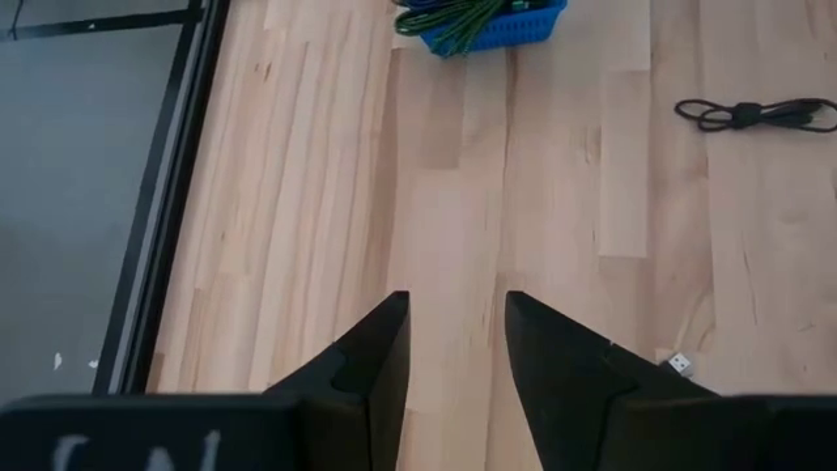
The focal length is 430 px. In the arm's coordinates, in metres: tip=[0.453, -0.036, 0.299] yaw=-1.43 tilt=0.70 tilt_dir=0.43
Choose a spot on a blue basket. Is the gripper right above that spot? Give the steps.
Blue basket: at (518, 28)
Going straight down, the gripper lands at: (513, 360)
Offset right in the picture ≈ 0.031 m
Offset up in the picture ≈ 0.316 m
Picture right, in the arm's axes = (cos(yaw), sin(yaw)) = (cos(-1.43), sin(-1.43)) = (0.140, -0.990)
Picture up, in the arm's axes = (-sin(yaw), cos(yaw)) = (0.990, 0.140)
Move = offset right * picture right + offset up * picture up = 0.031 * (0.140, -0.990) + 0.316 * (0.990, 0.140) = (0.317, 0.014) m
Target = tip + move = (0.453, -0.036) + (0.317, 0.014) = (0.770, -0.022) m
Length of the move = sqrt(0.317^2 + 0.014^2) = 0.317 m
Lined up (within 0.02 m)? 0.317 >= 0.02, so no
